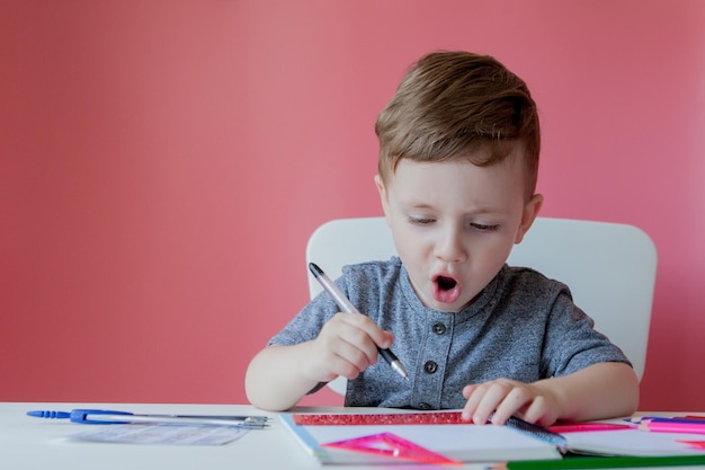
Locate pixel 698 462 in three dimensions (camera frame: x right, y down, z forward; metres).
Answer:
(0.24, 0.16, 0.61)

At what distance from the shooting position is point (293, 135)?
5.52 feet

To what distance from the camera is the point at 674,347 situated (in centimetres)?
160

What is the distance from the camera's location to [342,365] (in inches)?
33.7

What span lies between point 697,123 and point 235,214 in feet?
2.87

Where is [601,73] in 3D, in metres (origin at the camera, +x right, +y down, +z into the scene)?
(0.46, -0.30, 1.63)

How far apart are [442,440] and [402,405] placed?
392 millimetres

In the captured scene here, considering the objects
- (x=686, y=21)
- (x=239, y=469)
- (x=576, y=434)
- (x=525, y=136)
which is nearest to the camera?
(x=239, y=469)

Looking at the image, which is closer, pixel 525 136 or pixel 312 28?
pixel 525 136

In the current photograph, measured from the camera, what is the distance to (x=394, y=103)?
1.04 m

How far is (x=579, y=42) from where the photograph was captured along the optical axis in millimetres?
1641

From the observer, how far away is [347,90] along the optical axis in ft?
5.50

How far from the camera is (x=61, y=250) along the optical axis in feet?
5.48

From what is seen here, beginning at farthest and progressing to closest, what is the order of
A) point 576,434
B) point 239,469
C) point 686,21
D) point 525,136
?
point 686,21 > point 525,136 > point 576,434 > point 239,469

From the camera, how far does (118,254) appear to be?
5.51 ft

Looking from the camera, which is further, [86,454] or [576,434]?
[576,434]

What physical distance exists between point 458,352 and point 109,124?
92 centimetres

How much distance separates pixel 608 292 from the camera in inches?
50.0

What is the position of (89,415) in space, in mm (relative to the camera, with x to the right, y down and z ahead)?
(-230, 158, 767)

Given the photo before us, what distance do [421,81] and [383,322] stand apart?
0.30 metres

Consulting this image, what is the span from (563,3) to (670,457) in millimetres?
1203

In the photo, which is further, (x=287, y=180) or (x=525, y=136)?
(x=287, y=180)

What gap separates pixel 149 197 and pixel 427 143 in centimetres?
87
